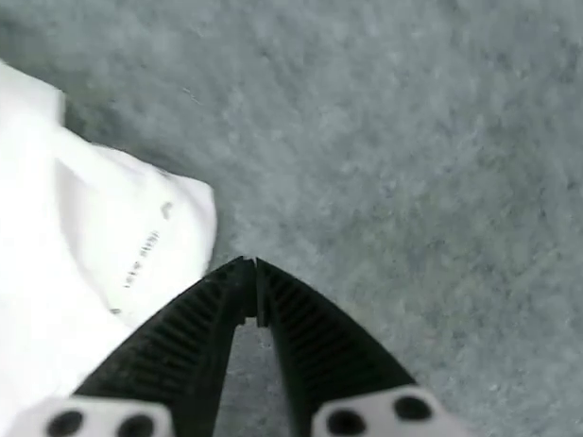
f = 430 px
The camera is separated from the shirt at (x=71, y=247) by 168 millimeters.
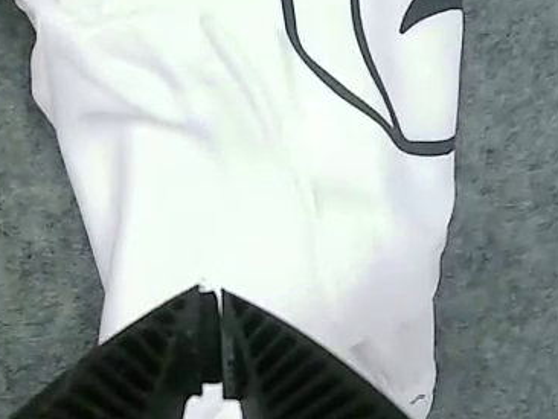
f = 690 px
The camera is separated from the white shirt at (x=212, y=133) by 204 millimeters.
